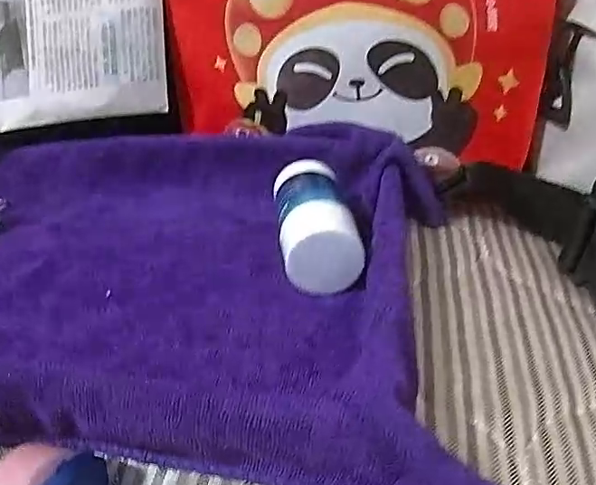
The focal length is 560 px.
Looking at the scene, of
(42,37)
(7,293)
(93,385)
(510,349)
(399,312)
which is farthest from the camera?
(42,37)

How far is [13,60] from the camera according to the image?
0.33m

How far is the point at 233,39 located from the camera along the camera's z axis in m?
0.32

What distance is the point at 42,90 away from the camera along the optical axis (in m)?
0.33

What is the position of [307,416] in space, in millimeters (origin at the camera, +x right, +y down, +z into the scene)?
(3, 50, 156)

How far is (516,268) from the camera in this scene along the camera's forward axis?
28.8 centimetres

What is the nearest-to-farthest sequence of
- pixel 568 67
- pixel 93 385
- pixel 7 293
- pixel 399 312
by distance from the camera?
1. pixel 93 385
2. pixel 399 312
3. pixel 7 293
4. pixel 568 67

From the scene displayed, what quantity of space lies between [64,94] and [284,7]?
0.15 metres

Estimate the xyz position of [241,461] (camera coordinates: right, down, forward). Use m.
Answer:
(-0.018, 0.070, 0.168)

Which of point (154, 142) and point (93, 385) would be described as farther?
point (154, 142)

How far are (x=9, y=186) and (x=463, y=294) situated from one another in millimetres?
301

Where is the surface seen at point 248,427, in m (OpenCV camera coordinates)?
(-0.015, 0.055, 0.159)

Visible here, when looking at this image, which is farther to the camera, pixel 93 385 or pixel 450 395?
pixel 450 395

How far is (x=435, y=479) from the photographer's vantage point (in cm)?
14.4

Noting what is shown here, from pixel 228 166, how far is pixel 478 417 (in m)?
0.21

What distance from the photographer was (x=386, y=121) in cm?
33.3

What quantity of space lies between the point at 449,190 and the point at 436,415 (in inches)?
6.11

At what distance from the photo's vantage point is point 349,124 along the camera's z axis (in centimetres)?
32.7

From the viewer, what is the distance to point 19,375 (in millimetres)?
171

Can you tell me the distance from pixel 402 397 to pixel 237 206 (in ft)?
0.62

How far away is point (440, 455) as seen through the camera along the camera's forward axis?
0.15 metres

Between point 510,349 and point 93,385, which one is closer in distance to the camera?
point 93,385

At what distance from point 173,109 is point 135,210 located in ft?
0.24
